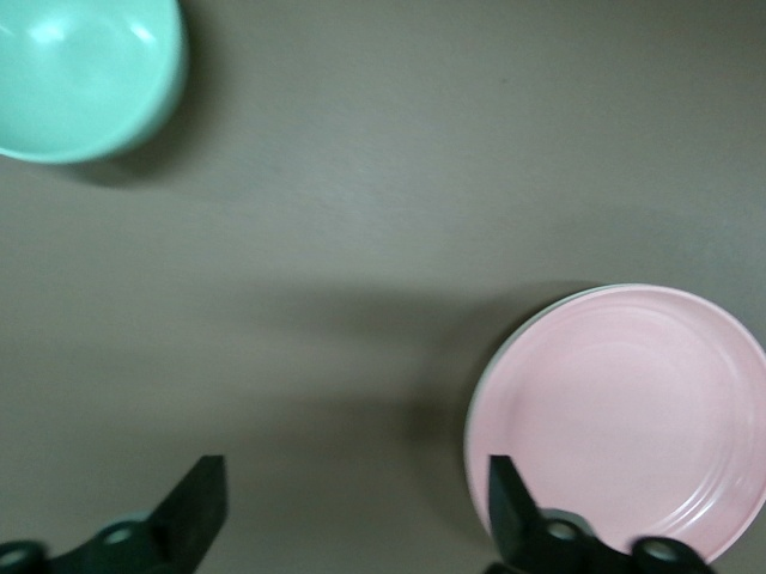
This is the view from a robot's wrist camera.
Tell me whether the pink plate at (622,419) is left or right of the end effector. The answer is right.
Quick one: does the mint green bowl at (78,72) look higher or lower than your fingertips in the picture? The mint green bowl at (78,72) is higher in the picture.
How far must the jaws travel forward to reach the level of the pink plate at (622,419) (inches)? 5.4in along the approach axis.
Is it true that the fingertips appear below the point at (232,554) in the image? No.
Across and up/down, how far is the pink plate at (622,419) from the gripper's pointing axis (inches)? Move 6.5in to the right and 1.3in down.
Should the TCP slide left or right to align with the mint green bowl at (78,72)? Pretty sure it's left.
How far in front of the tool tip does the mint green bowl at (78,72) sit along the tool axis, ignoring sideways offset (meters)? About 0.120m, forward only.
